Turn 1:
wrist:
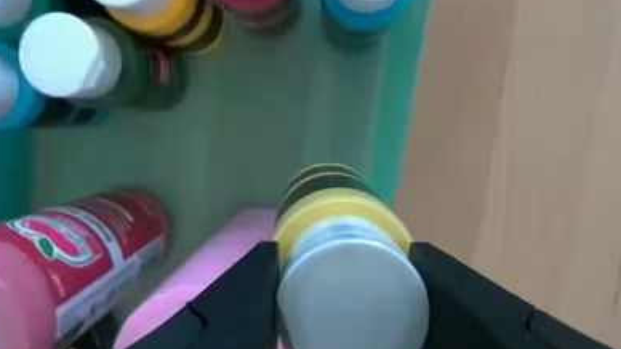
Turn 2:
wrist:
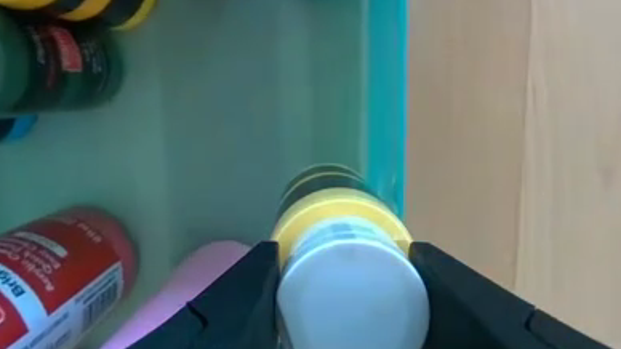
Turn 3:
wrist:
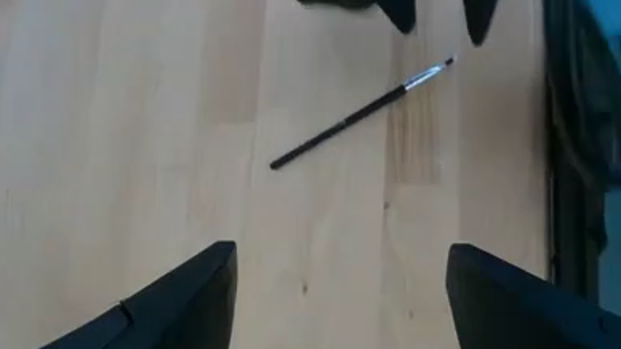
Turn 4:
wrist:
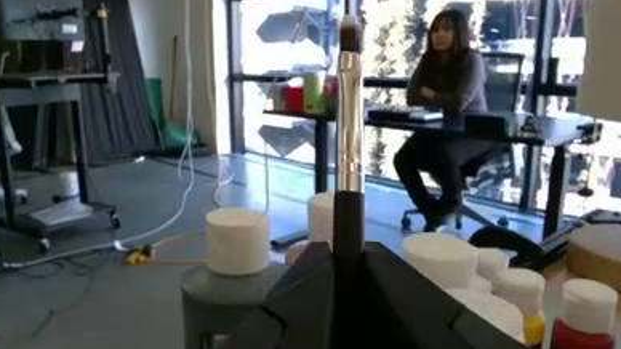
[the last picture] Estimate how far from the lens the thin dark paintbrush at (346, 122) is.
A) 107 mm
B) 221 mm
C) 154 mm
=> A) 107 mm
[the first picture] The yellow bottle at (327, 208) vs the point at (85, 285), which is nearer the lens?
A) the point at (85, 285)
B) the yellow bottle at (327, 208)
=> B) the yellow bottle at (327, 208)
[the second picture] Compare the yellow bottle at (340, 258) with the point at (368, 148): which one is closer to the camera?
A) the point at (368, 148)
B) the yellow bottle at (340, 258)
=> B) the yellow bottle at (340, 258)
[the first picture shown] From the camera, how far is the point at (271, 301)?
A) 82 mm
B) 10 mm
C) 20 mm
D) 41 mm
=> A) 82 mm
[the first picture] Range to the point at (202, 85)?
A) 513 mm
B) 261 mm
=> B) 261 mm
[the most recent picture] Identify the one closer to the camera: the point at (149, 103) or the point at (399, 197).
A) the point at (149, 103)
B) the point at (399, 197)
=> B) the point at (399, 197)
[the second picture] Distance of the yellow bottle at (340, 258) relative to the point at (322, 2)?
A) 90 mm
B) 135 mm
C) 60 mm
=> B) 135 mm
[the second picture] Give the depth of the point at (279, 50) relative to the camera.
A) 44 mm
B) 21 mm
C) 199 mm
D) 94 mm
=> C) 199 mm
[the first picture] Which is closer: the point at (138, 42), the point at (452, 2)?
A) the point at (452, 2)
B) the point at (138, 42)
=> B) the point at (138, 42)
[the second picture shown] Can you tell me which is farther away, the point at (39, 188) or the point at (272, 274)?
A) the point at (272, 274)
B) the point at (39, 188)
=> B) the point at (39, 188)
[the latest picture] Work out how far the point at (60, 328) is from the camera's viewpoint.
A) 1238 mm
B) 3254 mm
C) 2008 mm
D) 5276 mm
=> C) 2008 mm
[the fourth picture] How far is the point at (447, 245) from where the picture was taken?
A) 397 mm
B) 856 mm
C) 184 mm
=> C) 184 mm
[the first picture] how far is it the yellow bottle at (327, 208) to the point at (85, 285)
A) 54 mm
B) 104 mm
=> B) 104 mm
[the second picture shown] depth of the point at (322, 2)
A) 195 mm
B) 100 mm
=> A) 195 mm
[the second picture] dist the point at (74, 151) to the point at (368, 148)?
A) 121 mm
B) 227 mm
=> A) 121 mm
